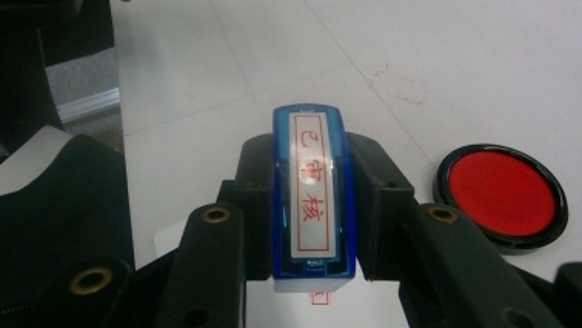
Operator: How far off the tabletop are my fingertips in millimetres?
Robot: 101 millimeters.
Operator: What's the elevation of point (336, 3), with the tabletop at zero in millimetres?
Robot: 0 millimeters.
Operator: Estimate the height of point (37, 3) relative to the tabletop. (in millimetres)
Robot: 63 millimeters.
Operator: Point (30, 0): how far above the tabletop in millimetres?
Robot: 64 millimeters.
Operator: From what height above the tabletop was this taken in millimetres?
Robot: 196 millimeters.
